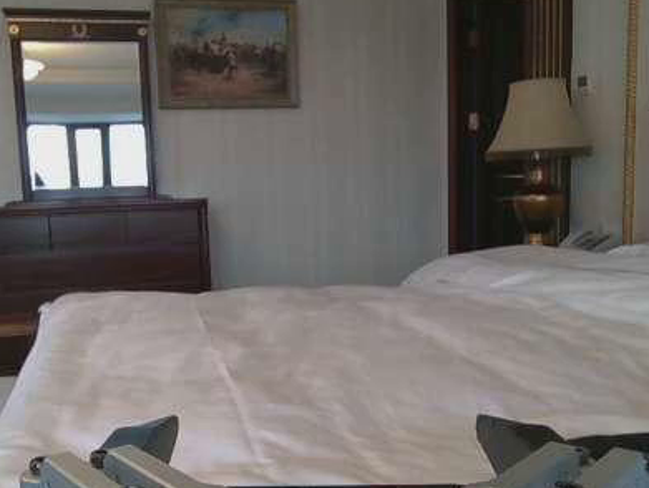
* **the spot at pixel (x=424, y=307) depth value (feet):** 4.5
* **the spot at pixel (x=77, y=264) depth value (feet):** 10.2
* **the spot at pixel (x=500, y=15) depth value (feet):** 13.0
* **the spot at pixel (x=145, y=188) depth value (feet):** 11.8
